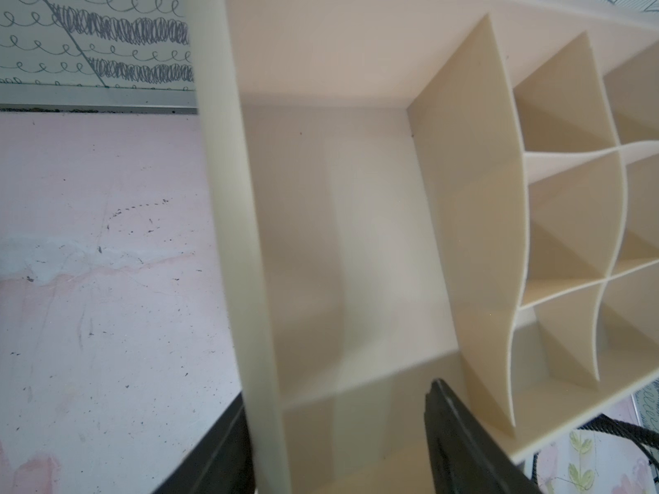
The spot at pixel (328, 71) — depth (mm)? The camera is 104 mm from the spot at pixel (328, 71).
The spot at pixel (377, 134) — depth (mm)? The camera is 126 mm from the spot at pixel (377, 134).
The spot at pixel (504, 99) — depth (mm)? The camera is 88 mm from the spot at pixel (504, 99).
